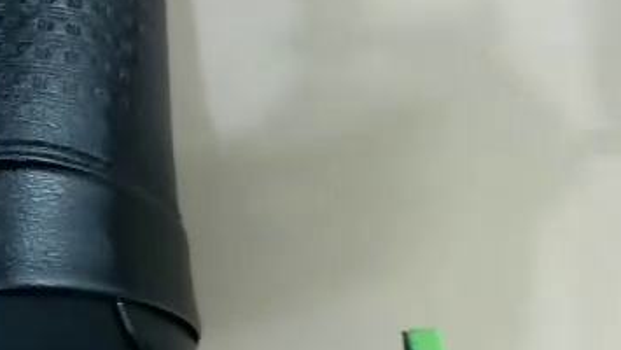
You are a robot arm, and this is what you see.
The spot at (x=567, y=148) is 0.0 centimeters above the table.
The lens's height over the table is 17.9 centimeters.
